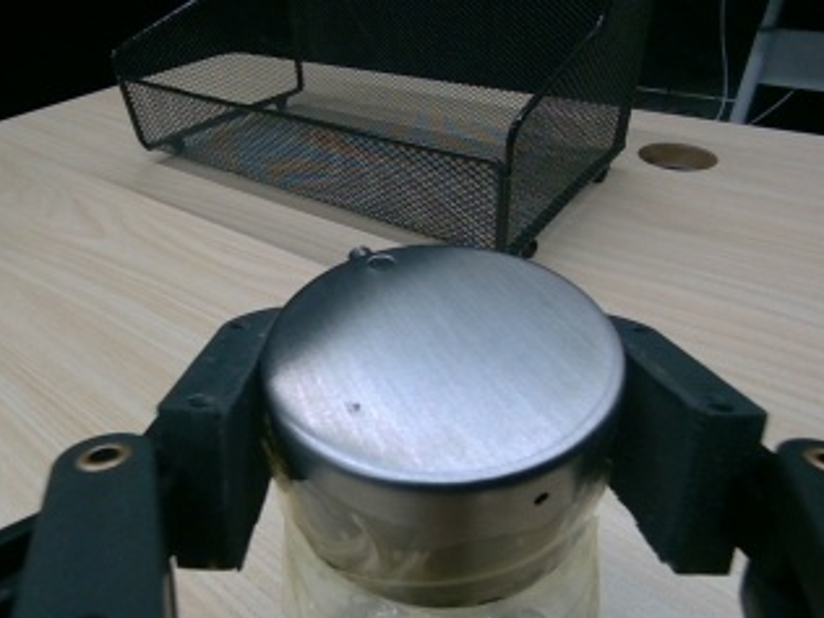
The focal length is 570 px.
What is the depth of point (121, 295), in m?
0.284
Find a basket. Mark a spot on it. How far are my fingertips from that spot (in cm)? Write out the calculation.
Where the fingertips would meet: pixel (427, 345), depth ~ 11.2 cm
Basket: pixel (426, 110), depth ~ 46.7 cm
Ahead = object depth - fingertip depth = 46.7 - 11.2 = 35.5 cm
Right of the fingertips ~ 2.7 cm
Down from the fingertips ~ -17.3 cm
Total distance = sqrt(ahead**2 + right**2 + down**2) = sqrt(35.5**2 + 2.7**2 + (-17.3)**2) = 39.6 cm
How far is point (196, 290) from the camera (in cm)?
28.3
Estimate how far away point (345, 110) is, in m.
0.491
